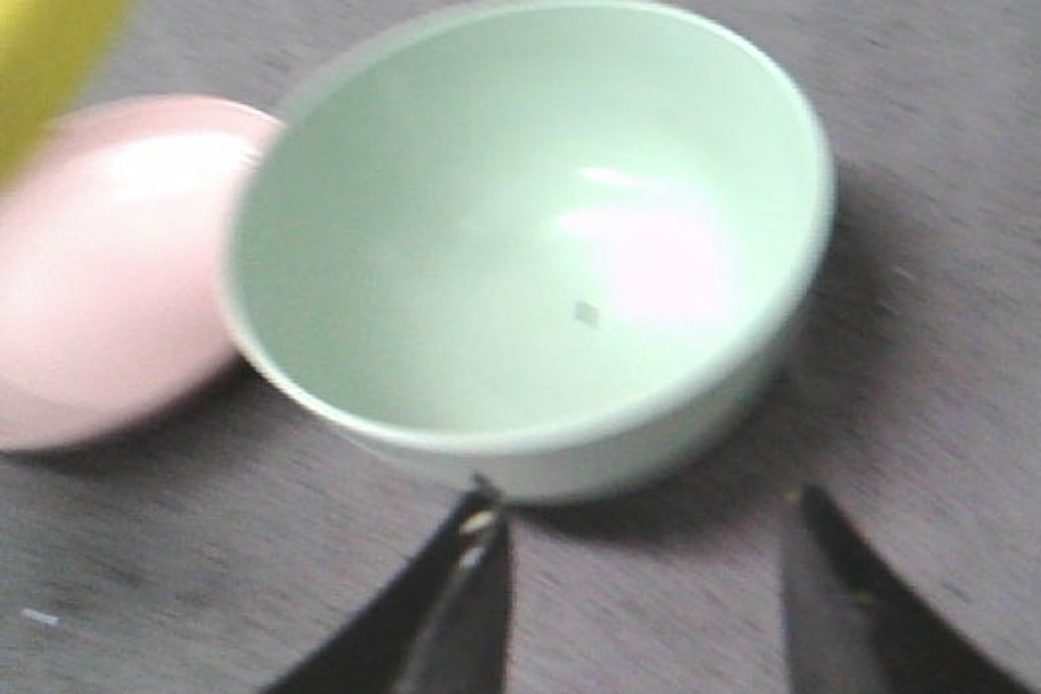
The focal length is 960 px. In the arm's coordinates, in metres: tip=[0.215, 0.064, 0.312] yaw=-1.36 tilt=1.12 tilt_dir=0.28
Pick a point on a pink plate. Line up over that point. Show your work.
Pink plate: pixel (99, 275)
Where the gripper would land: below the image
Gap right in the image ~ -0.271 m
Gap up in the image ~ 0.258 m
Image right, in the arm's axes = (cos(yaw), sin(yaw)) = (cos(-1.36), sin(-1.36)) = (0.209, -0.978)
Image up, in the arm's axes = (-sin(yaw), cos(yaw)) = (0.978, 0.209)
Move = gap right * image right + gap up * image up = -0.271 * (0.209, -0.978) + 0.258 * (0.978, 0.209) = (0.196, 0.319) m
Target = tip + move = (0.215, 0.064) + (0.196, 0.319) = (0.411, 0.383) m
Distance to move = sqrt(0.196**2 + 0.319**2) = 0.374 m
Already lined up (within 0.02 m)? 0.374 >= 0.02, so no
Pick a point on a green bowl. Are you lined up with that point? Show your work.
Green bowl: pixel (535, 233)
Where the gripper would land: below the image
Gap right in the image ~ -0.064 m
Gap up in the image ~ 0.235 m
Image right, in the arm's axes = (cos(yaw), sin(yaw)) = (cos(-1.36), sin(-1.36)) = (0.209, -0.978)
Image up, in the arm's axes = (-sin(yaw), cos(yaw)) = (0.978, 0.209)
Move = gap right * image right + gap up * image up = -0.064 * (0.209, -0.978) + 0.235 * (0.978, 0.209) = (0.216, 0.112) m
Target = tip + move = (0.215, 0.064) + (0.216, 0.112) = (0.431, 0.176) m
Distance to move = sqrt(0.216**2 + 0.112**2) = 0.243 m
Lined up (within 0.02 m)? 0.243 >= 0.02, so no
